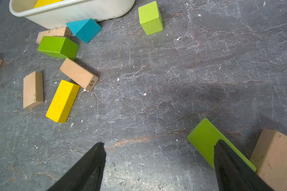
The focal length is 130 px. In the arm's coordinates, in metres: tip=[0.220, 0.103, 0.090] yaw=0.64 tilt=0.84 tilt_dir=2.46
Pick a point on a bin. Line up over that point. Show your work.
Bin: pixel (97, 5)
Spot straight below the gripper: (175, 142)
Offset right in the picture ~ -0.110 m
Offset up in the picture ~ 0.187 m
Picture right, in the arm's axes = (cos(yaw), sin(yaw)) = (cos(0.64), sin(0.64)) = (0.802, 0.597)
Picture up, in the arm's axes = (-sin(yaw), cos(yaw)) = (-0.597, 0.802)
Move = offset right * picture right + offset up * picture up = -0.110 * (0.802, 0.597) + 0.187 * (-0.597, 0.802) = (-0.200, 0.084) m
New position = tip + move = (0.220, 0.103) + (-0.200, 0.084) = (0.020, 0.187) m
Length of the move = sqrt((-0.200)**2 + 0.084**2) = 0.217 m
Already lined up (within 0.02 m)? 0.217 >= 0.02, so no
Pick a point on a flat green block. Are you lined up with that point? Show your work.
Flat green block: pixel (203, 138)
Spot straight below the gripper: (175, 142)
Offset right in the picture ~ 0.033 m
Offset up in the picture ~ 0.007 m
Picture right, in the arm's axes = (cos(yaw), sin(yaw)) = (cos(0.64), sin(0.64)) = (0.802, 0.597)
Picture up, in the arm's axes = (-sin(yaw), cos(yaw)) = (-0.597, 0.802)
Move = offset right * picture right + offset up * picture up = 0.033 * (0.802, 0.597) + 0.007 * (-0.597, 0.802) = (0.022, 0.025) m
New position = tip + move = (0.220, 0.103) + (0.022, 0.025) = (0.242, 0.128) m
Length of the move = sqrt(0.022**2 + 0.025**2) = 0.033 m
Lined up (within 0.02 m)? 0.033 >= 0.02, so no
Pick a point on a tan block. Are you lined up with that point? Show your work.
Tan block: pixel (280, 159)
Spot straight below the gripper: (175, 142)
Offset right in the picture ~ 0.095 m
Offset up in the picture ~ -0.008 m
Picture right, in the arm's axes = (cos(yaw), sin(yaw)) = (cos(0.64), sin(0.64)) = (0.802, 0.597)
Picture up, in the arm's axes = (-sin(yaw), cos(yaw)) = (-0.597, 0.802)
Move = offset right * picture right + offset up * picture up = 0.095 * (0.802, 0.597) + (-0.008) * (-0.597, 0.802) = (0.081, 0.050) m
New position = tip + move = (0.220, 0.103) + (0.081, 0.050) = (0.301, 0.153) m
Length of the move = sqrt(0.081**2 + 0.050**2) = 0.095 m
Lined up (within 0.02 m)? 0.095 >= 0.02, so no
